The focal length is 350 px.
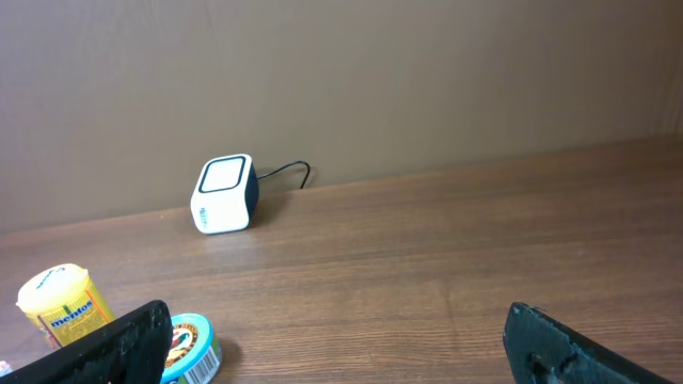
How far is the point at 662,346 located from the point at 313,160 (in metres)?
0.504

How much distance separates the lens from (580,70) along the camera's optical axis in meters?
0.541

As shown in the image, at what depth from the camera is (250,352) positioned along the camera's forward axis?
32.3 centimetres

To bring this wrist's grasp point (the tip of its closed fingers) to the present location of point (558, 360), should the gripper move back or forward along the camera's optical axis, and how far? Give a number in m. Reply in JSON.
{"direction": "back", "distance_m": 0.022}

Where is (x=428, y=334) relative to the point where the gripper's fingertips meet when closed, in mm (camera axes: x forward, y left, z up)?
(211, -80, -92)

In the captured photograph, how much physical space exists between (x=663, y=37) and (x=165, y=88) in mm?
788

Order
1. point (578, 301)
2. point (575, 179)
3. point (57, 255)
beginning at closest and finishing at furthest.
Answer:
1. point (578, 301)
2. point (575, 179)
3. point (57, 255)

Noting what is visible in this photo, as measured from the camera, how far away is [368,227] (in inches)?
18.95

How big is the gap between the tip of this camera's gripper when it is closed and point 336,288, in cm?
29.6

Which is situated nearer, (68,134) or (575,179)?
(575,179)

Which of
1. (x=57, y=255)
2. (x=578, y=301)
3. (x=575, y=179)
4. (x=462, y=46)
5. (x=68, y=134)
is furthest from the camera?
(x=68, y=134)

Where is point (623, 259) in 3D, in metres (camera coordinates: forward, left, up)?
(0.340, -0.284, -0.068)

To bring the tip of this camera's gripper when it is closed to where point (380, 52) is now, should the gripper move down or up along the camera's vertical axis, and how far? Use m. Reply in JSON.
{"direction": "up", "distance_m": 0.254}

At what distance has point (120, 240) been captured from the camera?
0.588m

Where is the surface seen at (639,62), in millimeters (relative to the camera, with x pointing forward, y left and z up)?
(531, -467, 200)

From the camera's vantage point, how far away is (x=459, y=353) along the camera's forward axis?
283 millimetres

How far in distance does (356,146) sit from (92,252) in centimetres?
48.0

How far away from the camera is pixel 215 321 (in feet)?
1.214

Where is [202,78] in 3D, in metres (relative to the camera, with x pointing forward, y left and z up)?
(0.581, 0.229, 0.190)

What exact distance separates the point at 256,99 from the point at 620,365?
0.594 metres

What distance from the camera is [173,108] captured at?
23.83 inches

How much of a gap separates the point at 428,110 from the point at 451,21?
0.137m

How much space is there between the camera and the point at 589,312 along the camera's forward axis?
0.295 m

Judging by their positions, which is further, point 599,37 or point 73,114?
point 73,114

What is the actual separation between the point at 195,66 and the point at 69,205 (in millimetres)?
412

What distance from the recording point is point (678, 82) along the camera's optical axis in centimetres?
54.0

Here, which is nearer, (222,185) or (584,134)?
(222,185)
